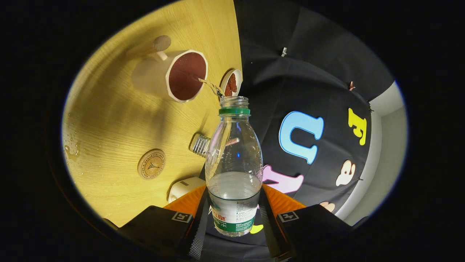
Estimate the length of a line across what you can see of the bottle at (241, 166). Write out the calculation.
Physical size ≈ 5.5 cm
Edges: (205, 166), (262, 166)
Size in the image = 262 − 205 = 57 px
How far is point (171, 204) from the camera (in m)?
0.081
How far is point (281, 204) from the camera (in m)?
0.086
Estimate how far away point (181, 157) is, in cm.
38.9
